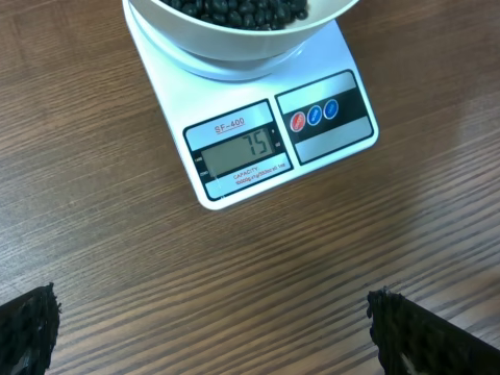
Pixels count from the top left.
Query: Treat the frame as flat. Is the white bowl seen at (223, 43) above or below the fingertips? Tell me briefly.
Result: The white bowl seen at (223, 43) appears above the fingertips in the frame.
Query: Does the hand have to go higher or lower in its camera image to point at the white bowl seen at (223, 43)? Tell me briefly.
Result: Move the hand up.
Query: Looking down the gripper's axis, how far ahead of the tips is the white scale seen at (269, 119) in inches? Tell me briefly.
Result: Roughly 6.8 in ahead of the tips.
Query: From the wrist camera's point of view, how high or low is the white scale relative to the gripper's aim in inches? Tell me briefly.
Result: Should be 0.3 in up.
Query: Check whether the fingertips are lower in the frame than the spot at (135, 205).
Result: Yes.
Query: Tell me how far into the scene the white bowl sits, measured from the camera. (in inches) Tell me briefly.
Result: Roughly 6.9 in from the viewpoint.
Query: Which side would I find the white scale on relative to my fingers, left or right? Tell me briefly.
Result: Right, as far as I can tell.
